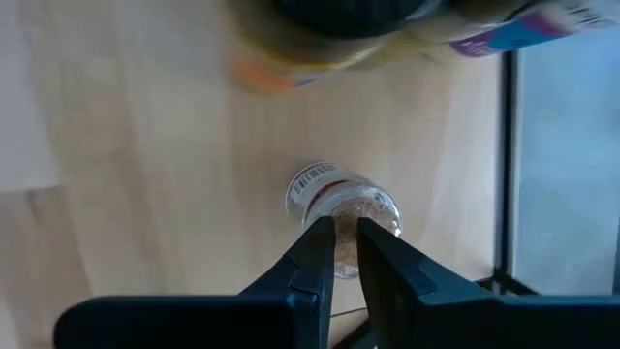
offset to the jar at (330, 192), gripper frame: 0.5 cm to the left, 0.5 cm up, 2.1 cm forward
